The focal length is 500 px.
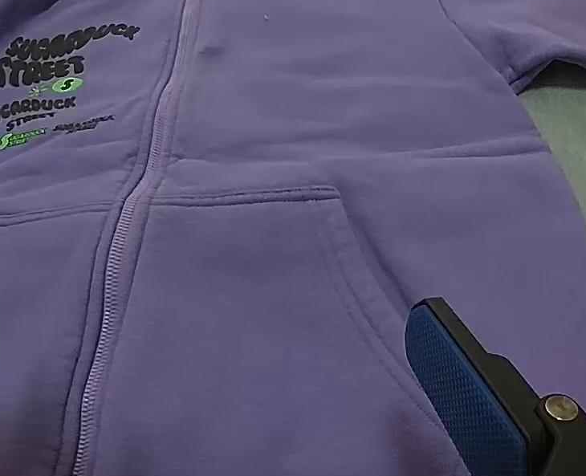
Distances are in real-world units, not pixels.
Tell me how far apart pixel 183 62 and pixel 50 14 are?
8.10 inches

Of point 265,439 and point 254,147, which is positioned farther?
point 254,147

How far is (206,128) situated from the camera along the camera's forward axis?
1.153 ft

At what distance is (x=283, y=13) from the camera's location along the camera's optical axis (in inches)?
16.67

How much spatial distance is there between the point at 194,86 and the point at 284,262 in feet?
0.618

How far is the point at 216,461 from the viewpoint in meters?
0.199

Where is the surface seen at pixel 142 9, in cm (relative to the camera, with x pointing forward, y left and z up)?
(45.1, 15.0, 23.3)

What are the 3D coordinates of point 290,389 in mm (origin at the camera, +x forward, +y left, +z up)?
(224, -1, -71)

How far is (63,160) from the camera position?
1.115 ft

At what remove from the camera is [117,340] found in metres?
0.238

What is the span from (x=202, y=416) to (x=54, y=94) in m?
0.318

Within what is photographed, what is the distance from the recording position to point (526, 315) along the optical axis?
0.245 meters

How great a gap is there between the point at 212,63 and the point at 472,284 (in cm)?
27.4

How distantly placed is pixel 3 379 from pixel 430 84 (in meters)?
0.349

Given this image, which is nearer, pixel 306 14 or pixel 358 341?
pixel 358 341

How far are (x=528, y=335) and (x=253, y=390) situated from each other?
0.468 ft

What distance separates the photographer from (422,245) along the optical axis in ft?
0.909

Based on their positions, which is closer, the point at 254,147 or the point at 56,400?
the point at 56,400

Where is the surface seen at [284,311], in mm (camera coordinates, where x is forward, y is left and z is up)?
(252, 4, -37)

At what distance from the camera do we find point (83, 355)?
0.761ft

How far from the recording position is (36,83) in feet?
1.293
